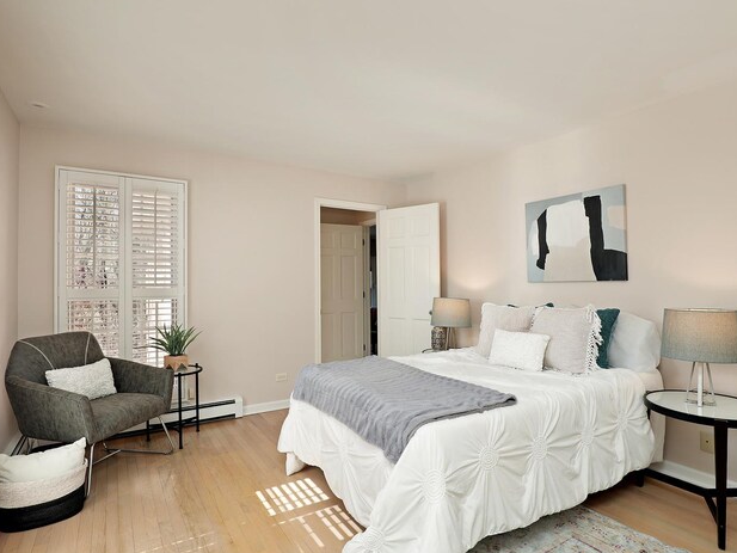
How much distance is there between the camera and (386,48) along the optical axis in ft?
7.57

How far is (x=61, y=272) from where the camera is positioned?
11.3 ft

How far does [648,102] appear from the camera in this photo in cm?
296

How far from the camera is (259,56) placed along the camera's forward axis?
239 centimetres

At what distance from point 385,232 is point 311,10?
3228 millimetres

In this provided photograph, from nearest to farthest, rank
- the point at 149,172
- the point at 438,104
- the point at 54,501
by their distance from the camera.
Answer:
the point at 54,501
the point at 438,104
the point at 149,172

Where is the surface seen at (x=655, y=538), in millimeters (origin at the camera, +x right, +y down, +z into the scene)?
(1438, 1312, 2150)

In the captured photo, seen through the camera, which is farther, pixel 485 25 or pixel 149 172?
pixel 149 172

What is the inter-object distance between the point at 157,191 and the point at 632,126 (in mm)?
3879

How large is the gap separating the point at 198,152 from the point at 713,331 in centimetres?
414

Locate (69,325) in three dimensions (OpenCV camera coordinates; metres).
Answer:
(-2.40, 0.39, 3.48)

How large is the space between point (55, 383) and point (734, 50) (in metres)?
4.56

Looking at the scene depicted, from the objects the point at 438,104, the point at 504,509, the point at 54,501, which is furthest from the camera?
the point at 438,104

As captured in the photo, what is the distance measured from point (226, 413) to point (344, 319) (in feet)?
7.08

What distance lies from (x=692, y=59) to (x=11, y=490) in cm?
438

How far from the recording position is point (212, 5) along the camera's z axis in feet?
6.41

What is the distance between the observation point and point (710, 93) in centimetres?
270

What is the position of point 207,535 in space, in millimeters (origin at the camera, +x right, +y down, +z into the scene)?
(-829, 1333, 2221)

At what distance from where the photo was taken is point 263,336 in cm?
439

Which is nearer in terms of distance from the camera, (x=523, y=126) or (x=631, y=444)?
(x=631, y=444)

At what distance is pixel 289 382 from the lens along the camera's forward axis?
452cm

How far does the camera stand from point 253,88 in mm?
2786

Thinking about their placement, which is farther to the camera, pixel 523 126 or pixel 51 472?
pixel 523 126
